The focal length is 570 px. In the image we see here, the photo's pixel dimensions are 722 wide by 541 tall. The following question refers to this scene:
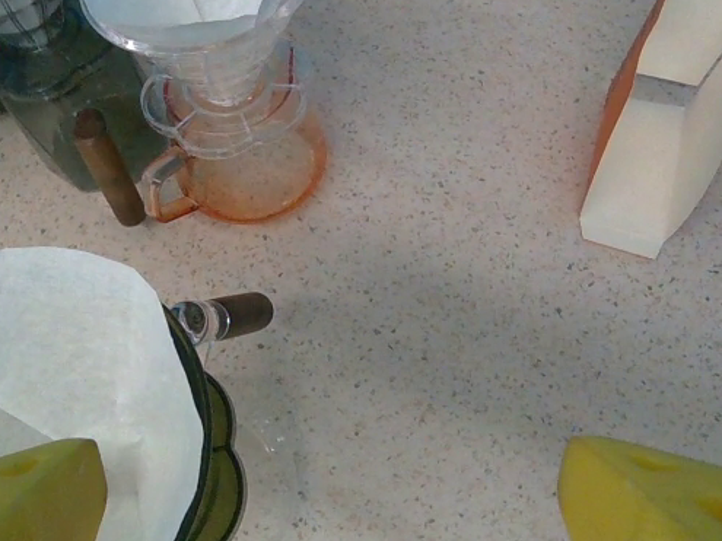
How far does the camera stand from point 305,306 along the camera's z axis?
35.6 cm

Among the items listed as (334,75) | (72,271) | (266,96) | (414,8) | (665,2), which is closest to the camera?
(72,271)

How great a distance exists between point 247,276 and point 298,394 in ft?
0.27

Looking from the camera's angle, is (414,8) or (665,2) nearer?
(665,2)

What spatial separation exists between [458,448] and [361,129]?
22.6 centimetres

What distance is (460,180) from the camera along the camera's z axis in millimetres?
394

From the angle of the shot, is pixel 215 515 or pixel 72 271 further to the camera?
pixel 215 515

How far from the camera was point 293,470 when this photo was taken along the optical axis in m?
0.32

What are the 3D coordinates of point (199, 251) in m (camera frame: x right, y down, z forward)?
(-0.107, -0.013, 0.372)

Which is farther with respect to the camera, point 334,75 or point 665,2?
point 334,75

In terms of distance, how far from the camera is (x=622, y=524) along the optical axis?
0.259ft

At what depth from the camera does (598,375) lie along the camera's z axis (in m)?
0.34

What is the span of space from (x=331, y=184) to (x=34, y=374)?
0.26m

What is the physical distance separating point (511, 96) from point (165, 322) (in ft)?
1.15

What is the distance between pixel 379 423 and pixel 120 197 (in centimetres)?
20.9

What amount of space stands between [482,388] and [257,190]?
0.640ft

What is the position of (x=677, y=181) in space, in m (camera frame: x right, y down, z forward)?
(0.200, -0.057, 0.372)

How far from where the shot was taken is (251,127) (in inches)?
12.00

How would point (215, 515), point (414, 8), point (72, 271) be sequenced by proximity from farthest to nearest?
point (414, 8) → point (215, 515) → point (72, 271)

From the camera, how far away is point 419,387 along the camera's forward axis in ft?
1.10

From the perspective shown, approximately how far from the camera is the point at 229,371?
0.34 metres

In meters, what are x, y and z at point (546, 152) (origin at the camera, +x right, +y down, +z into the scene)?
(0.128, -0.082, 0.403)

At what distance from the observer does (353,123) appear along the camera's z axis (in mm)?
415
